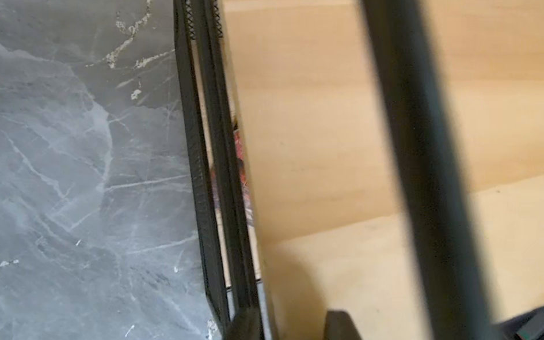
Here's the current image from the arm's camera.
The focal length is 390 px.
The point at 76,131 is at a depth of 24.8 cm.
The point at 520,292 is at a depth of 11.8 cm.
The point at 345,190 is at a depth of 10.7 cm.
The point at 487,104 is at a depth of 12.2 cm.
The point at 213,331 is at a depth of 25.8 cm.
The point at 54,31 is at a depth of 24.8 cm.
